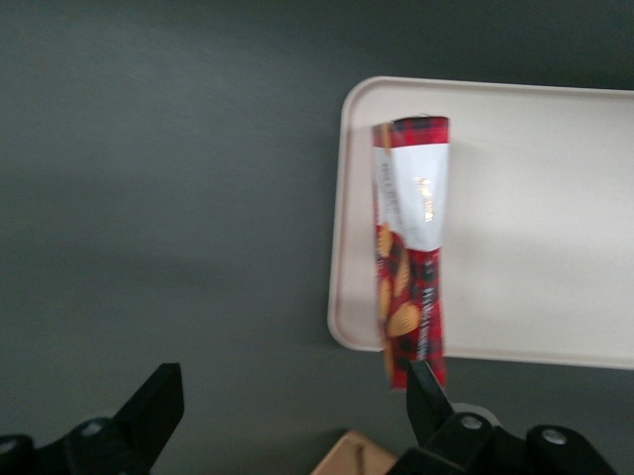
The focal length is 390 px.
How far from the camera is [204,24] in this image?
344mm

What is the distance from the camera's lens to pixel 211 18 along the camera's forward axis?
13.49 inches

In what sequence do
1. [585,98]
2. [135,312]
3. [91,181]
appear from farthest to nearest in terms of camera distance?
[135,312]
[91,181]
[585,98]

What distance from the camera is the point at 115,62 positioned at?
355 mm

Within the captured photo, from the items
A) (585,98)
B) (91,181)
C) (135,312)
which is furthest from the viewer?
(135,312)

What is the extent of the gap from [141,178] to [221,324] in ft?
0.56

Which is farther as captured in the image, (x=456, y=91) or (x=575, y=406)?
(x=575, y=406)

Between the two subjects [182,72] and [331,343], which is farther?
[331,343]

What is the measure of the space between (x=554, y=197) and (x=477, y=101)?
0.389ft

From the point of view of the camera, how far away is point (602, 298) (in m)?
0.39

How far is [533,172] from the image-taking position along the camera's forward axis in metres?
0.36

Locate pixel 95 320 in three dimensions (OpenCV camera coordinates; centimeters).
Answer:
(-24.5, 8.5, 41.7)

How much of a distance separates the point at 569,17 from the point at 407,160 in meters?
0.23

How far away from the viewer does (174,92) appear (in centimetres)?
35.9

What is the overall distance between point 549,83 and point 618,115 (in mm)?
70

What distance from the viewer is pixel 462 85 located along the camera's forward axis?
13.60 inches

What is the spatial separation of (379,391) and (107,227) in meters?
0.34

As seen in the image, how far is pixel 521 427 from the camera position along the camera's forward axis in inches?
16.65

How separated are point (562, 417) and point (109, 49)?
0.59 m

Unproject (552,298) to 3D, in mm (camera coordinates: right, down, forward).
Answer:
(236, 57, 387)

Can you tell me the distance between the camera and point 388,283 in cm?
27.3

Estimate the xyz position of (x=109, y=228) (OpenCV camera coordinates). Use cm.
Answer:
(-21.5, -1.5, 39.2)

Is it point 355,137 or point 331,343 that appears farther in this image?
point 331,343
